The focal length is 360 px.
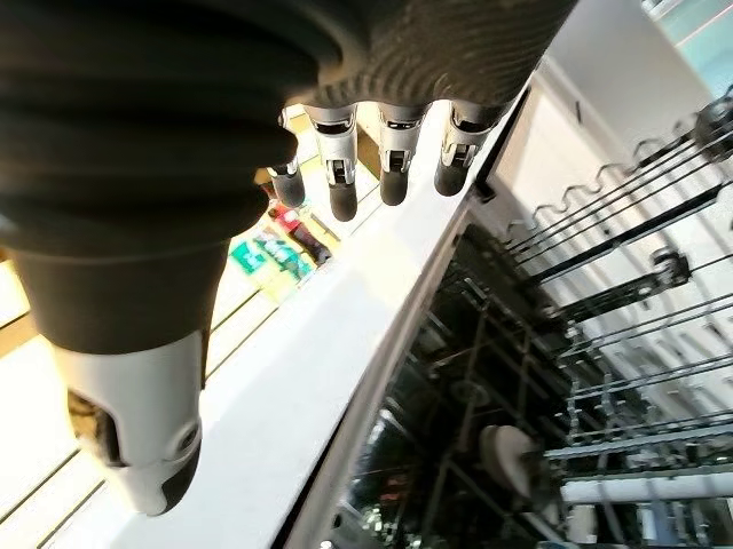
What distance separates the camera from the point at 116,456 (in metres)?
0.072

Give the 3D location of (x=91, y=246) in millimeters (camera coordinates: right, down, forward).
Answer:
(-35, -6, 50)

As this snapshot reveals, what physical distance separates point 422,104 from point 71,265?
74 millimetres

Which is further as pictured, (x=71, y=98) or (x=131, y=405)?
(x=131, y=405)

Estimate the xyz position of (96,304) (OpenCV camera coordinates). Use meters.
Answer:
(-0.038, 0.002, 0.056)

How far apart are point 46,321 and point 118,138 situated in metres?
0.034

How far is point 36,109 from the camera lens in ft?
0.135

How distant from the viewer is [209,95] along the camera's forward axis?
0.048 m

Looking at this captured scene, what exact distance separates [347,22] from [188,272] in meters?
0.045

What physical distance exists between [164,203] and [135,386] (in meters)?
0.035

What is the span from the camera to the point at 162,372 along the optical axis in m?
0.067

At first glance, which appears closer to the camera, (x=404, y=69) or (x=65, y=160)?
(x=65, y=160)

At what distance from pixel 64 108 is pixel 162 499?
8.2cm

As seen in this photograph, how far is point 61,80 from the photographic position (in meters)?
0.040

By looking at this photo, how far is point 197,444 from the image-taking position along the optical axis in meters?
0.087

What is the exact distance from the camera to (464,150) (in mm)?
133

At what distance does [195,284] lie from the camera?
63 mm

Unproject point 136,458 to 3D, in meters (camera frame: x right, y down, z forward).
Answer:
(-0.043, 0.033, 0.074)

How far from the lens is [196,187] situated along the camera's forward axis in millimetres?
54

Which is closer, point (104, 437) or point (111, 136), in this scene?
point (111, 136)

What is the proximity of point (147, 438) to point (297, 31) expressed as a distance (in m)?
0.076
